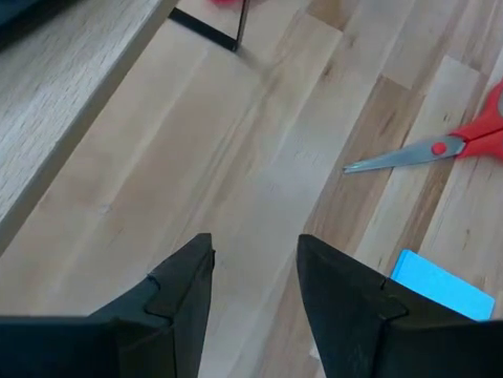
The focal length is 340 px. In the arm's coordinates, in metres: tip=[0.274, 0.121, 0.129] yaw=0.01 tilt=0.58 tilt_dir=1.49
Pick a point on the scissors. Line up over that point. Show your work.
Scissors: at (482, 138)
Where the gripper would land: (231, 262)
Offset right in the image ~ 0.206 m
Offset up in the image ~ 0.100 m
Image right, in the arm's axes = (cos(yaw), sin(yaw)) = (cos(0.01), sin(0.01)) = (1.000, 0.010)
Image up, in the arm's axes = (-sin(yaw), cos(yaw)) = (-0.010, 1.000)
Move = offset right * image right + offset up * image up = 0.206 * (1.000, 0.010) + 0.100 * (-0.010, 1.000) = (0.205, 0.102) m
Target = tip + move = (0.274, 0.121) + (0.205, 0.102) = (0.479, 0.223) m
Length of the move = sqrt(0.205**2 + 0.102**2) = 0.229 m
Lined up to begin with (within 0.02 m)? 0.229 >= 0.02, so no
